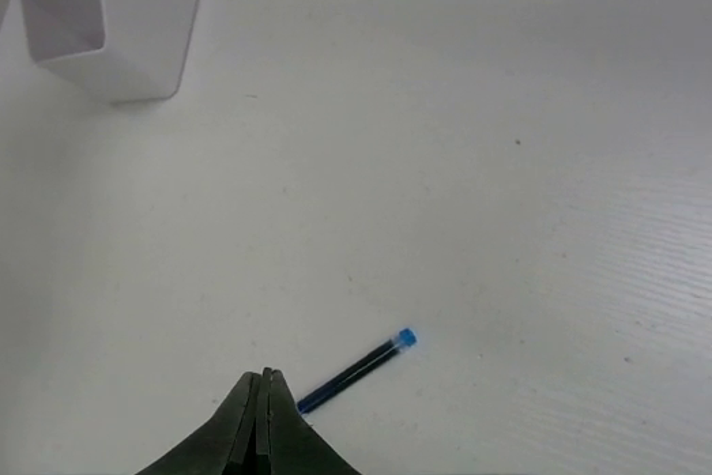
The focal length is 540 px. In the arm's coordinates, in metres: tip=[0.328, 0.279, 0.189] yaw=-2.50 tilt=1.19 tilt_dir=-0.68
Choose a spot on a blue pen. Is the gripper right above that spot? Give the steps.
Blue pen: pixel (406, 336)
Spot straight below the gripper: (437, 412)
Error right in the image ≈ -0.013 m
Error up in the image ≈ 0.041 m
Image right, in the arm's axes = (cos(yaw), sin(yaw)) = (cos(-2.50), sin(-2.50)) = (-0.801, -0.598)
Image up, in the arm's axes = (-sin(yaw), cos(yaw)) = (0.598, -0.801)
Move = error right × image right + error up × image up = -0.013 × (-0.801, -0.598) + 0.041 × (0.598, -0.801) = (0.035, -0.025) m
Goal = tip + move = (0.328, 0.279) + (0.035, -0.025) = (0.363, 0.254) m
Length of the move = √(0.035² + (-0.025)²) = 0.043 m
Lined up (within 0.02 m)? 0.043 ≥ 0.02, so no
